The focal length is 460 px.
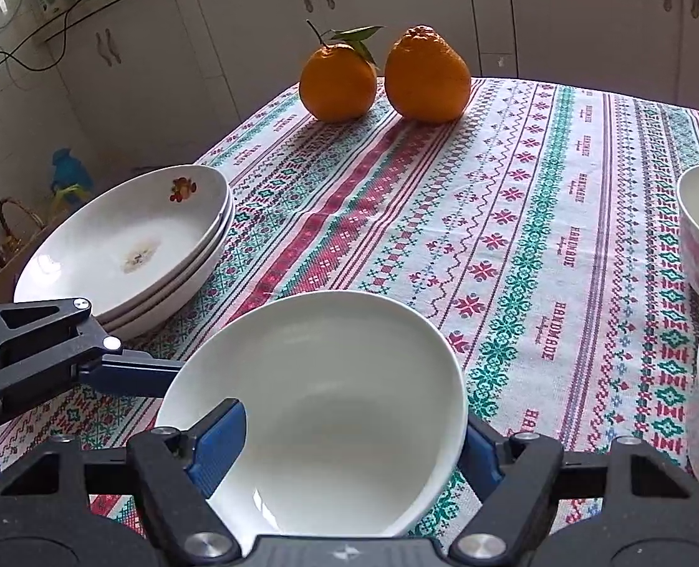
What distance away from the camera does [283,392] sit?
165 mm

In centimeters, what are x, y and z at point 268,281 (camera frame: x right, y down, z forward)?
(-5.2, -0.1, 29.7)

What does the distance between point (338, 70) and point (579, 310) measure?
12.54 inches

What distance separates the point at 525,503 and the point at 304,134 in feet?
1.456

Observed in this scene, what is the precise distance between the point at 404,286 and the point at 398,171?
0.434ft

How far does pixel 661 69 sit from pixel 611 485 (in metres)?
1.061

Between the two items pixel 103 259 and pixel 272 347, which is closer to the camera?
pixel 272 347

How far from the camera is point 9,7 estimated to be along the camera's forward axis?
1.184 metres

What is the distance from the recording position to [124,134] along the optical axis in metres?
1.617

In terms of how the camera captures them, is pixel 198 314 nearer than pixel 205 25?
Yes

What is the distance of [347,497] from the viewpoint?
0.143 m

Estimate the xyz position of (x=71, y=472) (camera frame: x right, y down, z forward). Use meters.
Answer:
(-0.051, 0.034, 0.069)

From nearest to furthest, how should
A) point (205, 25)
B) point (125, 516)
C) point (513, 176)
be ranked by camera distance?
point (125, 516) < point (513, 176) < point (205, 25)

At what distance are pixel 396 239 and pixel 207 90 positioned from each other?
126.3 cm

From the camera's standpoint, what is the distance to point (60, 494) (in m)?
0.060

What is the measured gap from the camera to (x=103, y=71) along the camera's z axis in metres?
1.406

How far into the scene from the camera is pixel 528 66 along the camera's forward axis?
91.2 centimetres

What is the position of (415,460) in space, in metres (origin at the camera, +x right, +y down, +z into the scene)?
(0.021, 0.055, 0.137)

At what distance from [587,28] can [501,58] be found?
21.7 centimetres

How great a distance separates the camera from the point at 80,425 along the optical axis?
9.43 inches

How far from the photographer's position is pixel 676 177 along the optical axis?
300 millimetres

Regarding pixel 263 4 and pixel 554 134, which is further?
pixel 263 4

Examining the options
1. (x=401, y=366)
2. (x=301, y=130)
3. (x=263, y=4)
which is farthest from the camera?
(x=263, y=4)
